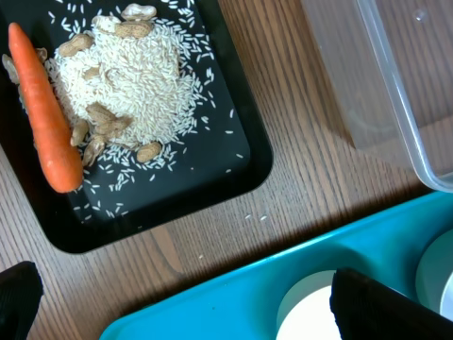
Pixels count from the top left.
Question: Using clock directions with 12 straight ahead, is the carrot nearer 3 o'clock or 9 o'clock for someone behind the camera facing the same way?
Answer: 9 o'clock.

Question: Is it false that the carrot sits right of the photo's centre?
Answer: Yes.

